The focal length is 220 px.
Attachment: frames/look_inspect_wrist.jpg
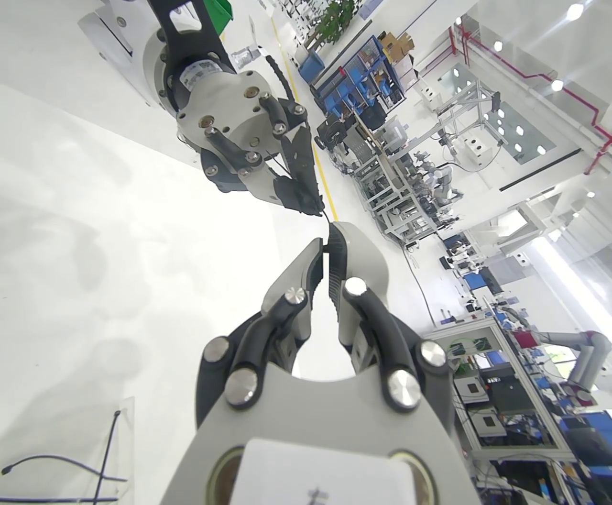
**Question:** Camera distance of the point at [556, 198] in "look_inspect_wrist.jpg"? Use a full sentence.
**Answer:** The camera is separated from the point at [556, 198] in "look_inspect_wrist.jpg" by 20.0 feet.

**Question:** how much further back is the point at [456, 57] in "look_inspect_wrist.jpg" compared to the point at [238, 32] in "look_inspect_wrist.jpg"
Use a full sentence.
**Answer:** The depth of the point at [456, 57] in "look_inspect_wrist.jpg" exceeds that of the point at [238, 32] in "look_inspect_wrist.jpg" by 11.7 feet.

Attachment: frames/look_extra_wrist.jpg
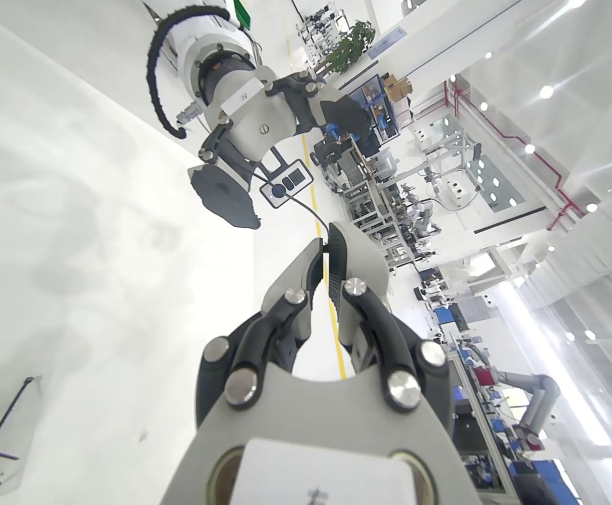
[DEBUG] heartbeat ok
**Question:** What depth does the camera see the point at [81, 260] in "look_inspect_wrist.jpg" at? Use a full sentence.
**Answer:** The camera is separated from the point at [81, 260] in "look_inspect_wrist.jpg" by 0.9 feet.

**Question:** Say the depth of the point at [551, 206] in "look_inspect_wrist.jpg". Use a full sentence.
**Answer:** Along the camera's viewing axis, the point at [551, 206] in "look_inspect_wrist.jpg" is 20.1 feet out.

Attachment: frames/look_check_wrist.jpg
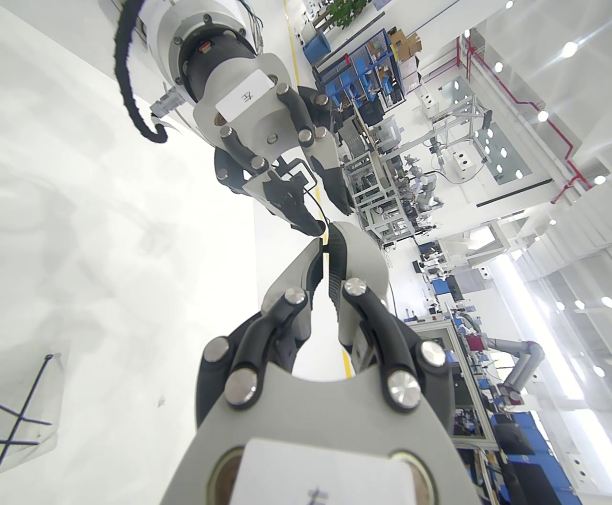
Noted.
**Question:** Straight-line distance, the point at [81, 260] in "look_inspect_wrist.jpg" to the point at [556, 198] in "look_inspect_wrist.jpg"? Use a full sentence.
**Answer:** As the crow flies, the point at [81, 260] in "look_inspect_wrist.jpg" to the point at [556, 198] in "look_inspect_wrist.jpg" is 29.9 feet.

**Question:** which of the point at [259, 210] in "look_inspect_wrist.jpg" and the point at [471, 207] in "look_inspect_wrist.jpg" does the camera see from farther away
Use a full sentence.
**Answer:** Of the point at [259, 210] in "look_inspect_wrist.jpg" and the point at [471, 207] in "look_inspect_wrist.jpg", the more distant from the viewpoint is the point at [471, 207] in "look_inspect_wrist.jpg".

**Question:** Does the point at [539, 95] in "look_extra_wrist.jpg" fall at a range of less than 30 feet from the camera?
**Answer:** yep

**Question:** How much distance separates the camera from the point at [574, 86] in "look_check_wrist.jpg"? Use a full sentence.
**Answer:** From where the picture was taken, the point at [574, 86] in "look_check_wrist.jpg" is about 13.4 feet away.

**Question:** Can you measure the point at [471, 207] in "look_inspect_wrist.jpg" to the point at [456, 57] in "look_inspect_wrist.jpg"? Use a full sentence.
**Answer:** Between the point at [471, 207] in "look_inspect_wrist.jpg" and the point at [456, 57] in "look_inspect_wrist.jpg", the distance is 15.5 feet.

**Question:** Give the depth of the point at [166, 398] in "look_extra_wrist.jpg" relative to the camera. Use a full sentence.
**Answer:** The point at [166, 398] in "look_extra_wrist.jpg" has a depth from the camera of 1.0 feet.

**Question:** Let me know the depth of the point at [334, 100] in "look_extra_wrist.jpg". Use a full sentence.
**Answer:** The distance from the camera to the point at [334, 100] in "look_extra_wrist.jpg" is 0.6 feet.

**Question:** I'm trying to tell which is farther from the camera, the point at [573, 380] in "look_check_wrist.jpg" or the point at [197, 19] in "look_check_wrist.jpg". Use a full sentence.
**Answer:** For the point at [573, 380] in "look_check_wrist.jpg" versus the point at [197, 19] in "look_check_wrist.jpg", the deeper object is the point at [573, 380] in "look_check_wrist.jpg".

